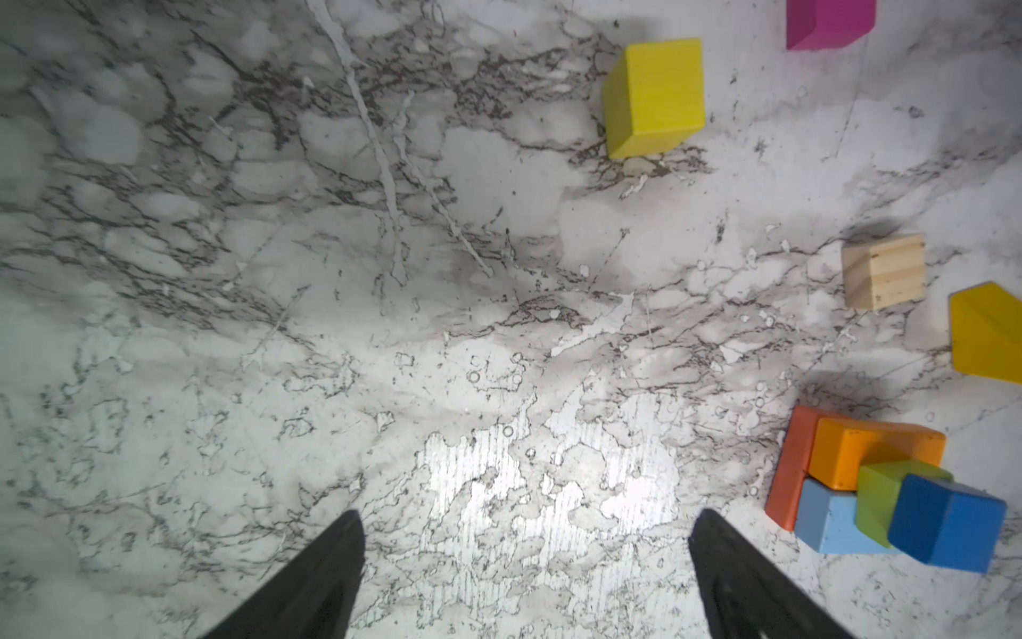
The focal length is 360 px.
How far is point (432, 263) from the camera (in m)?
0.162
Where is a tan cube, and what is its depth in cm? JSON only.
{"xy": [885, 267], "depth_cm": 17.2}
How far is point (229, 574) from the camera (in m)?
0.170
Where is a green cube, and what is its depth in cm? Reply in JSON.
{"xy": [881, 477], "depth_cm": 16.1}
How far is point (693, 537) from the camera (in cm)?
9.4
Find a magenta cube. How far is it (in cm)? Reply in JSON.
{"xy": [825, 23], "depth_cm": 15.3}
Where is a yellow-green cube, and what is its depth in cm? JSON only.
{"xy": [654, 103], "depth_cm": 13.6}
